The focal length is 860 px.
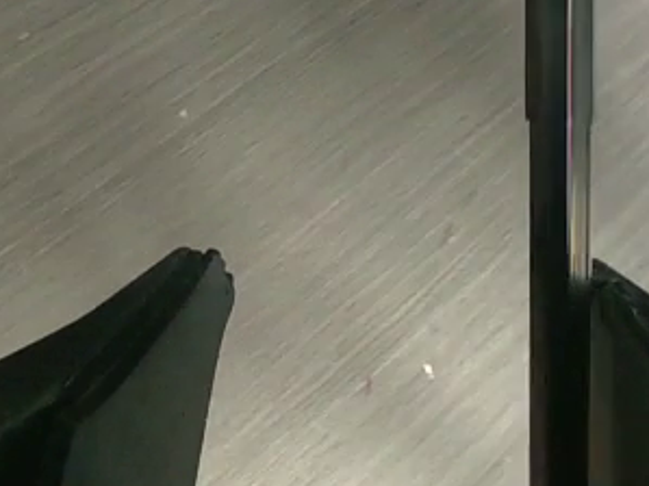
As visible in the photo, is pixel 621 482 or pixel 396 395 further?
pixel 396 395

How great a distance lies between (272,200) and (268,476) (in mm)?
143

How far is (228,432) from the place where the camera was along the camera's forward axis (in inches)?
17.57

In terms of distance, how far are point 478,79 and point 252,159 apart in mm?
148

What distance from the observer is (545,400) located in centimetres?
12.7

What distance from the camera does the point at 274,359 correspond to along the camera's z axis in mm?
457

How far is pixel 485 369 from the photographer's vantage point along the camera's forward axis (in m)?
0.480

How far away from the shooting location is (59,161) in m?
0.450

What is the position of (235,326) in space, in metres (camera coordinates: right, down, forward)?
(-0.045, 0.043, 0.455)

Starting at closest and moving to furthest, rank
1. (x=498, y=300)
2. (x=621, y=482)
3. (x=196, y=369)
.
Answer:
1. (x=621, y=482)
2. (x=196, y=369)
3. (x=498, y=300)

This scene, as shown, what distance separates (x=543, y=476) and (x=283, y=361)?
0.334 metres

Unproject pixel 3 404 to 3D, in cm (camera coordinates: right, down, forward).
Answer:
(-3.1, 1.6, 8.8)

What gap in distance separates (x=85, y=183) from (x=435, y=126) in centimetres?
19.7

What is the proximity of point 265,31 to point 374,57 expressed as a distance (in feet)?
0.213

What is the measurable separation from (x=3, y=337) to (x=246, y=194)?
0.452 feet

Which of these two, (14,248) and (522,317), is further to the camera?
(522,317)

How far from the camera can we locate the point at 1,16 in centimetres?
45.5

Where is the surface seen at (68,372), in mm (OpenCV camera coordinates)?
(-27, 14, 97)

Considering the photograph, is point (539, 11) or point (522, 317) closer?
point (539, 11)

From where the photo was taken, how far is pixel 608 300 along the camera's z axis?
0.385 feet

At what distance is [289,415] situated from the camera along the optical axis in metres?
0.454

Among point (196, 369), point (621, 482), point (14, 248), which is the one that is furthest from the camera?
point (14, 248)

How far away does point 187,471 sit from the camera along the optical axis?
0.132 m
